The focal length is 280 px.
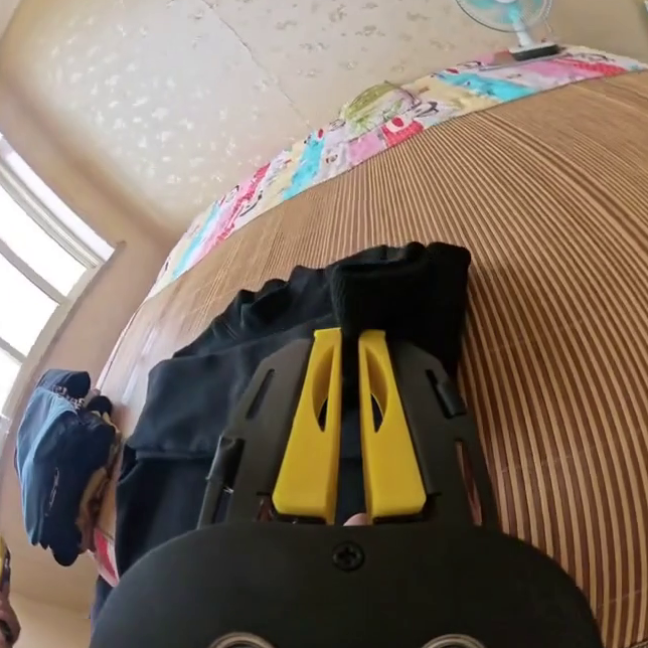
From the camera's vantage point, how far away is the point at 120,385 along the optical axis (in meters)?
0.894

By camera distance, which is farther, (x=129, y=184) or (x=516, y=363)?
(x=129, y=184)

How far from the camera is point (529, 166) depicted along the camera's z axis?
13.95 inches

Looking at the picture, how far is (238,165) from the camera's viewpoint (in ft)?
5.545

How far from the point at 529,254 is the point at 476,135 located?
17.19 inches

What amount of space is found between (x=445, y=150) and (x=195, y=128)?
169.7 cm

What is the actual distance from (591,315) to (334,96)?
1702mm

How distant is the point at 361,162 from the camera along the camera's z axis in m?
0.760

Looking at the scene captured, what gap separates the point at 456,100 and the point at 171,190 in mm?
1961

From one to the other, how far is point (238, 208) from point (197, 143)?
832 mm

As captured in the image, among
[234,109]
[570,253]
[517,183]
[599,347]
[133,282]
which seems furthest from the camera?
[133,282]

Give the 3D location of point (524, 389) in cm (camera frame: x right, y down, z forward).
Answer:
(17.0, 5.5, 19.8)

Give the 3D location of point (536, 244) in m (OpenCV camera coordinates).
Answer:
(0.252, -0.100, 0.272)

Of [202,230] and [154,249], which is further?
[154,249]

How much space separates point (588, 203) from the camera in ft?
0.823

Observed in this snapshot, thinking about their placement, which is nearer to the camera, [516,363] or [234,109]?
[516,363]

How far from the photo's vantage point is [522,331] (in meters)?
0.228

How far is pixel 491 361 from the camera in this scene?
0.762 feet

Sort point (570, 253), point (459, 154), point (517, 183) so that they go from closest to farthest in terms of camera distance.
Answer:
point (570, 253) → point (517, 183) → point (459, 154)

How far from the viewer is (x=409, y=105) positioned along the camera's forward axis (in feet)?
2.974

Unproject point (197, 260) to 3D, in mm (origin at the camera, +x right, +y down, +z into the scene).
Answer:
(-543, -275, 1140)

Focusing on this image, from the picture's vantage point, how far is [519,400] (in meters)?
0.196

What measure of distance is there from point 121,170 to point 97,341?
1.285 metres
